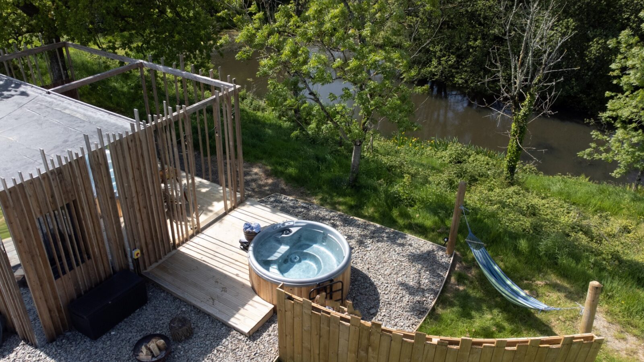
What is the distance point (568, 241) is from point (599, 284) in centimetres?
389

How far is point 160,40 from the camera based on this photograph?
11.5m

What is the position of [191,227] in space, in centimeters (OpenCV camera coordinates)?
(-232, 82, 814)

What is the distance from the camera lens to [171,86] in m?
16.8

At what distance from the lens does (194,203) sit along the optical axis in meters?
8.27

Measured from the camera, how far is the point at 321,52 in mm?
9719

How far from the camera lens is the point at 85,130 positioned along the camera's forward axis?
21.6 feet

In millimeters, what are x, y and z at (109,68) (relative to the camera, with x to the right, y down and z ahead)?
(-7436, -3940, 16000)

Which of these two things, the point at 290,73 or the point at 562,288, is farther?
the point at 290,73

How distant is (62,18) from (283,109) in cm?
562

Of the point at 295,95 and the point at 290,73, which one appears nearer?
the point at 290,73

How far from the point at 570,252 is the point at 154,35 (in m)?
10.6

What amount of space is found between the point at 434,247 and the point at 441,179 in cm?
343

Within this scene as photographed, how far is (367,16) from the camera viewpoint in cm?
983

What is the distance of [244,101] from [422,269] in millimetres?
10733

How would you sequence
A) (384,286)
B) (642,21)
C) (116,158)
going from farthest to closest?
(642,21)
(384,286)
(116,158)

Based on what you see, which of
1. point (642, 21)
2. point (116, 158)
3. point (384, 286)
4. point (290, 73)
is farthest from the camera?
point (642, 21)

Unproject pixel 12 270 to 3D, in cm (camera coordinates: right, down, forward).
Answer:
(-396, 114, 585)

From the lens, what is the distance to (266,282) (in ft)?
21.8

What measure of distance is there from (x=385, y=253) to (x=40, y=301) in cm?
531

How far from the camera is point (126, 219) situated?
6715mm

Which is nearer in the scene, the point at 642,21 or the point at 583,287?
the point at 583,287

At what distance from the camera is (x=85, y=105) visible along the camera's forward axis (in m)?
7.18
